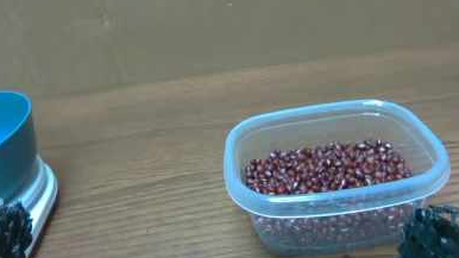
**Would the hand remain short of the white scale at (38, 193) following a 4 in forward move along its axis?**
yes

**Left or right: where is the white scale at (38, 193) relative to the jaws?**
left

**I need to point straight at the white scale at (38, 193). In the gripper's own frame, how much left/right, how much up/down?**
6.9 in to the left and 7.0 in down

